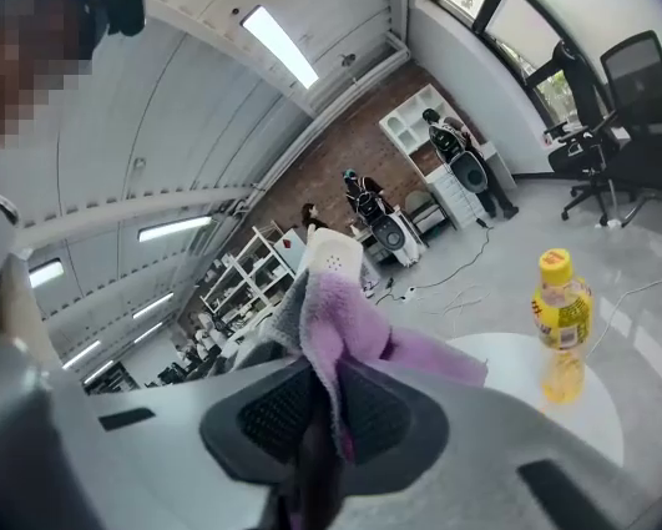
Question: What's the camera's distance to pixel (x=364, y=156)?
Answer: 9.5 feet.

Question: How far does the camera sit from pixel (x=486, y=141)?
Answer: 7.2 feet.

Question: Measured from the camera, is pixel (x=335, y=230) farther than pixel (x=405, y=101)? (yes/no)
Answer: Yes.

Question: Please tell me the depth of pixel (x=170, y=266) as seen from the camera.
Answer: 12.2 feet.

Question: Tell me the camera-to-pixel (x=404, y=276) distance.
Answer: 8.0 feet.

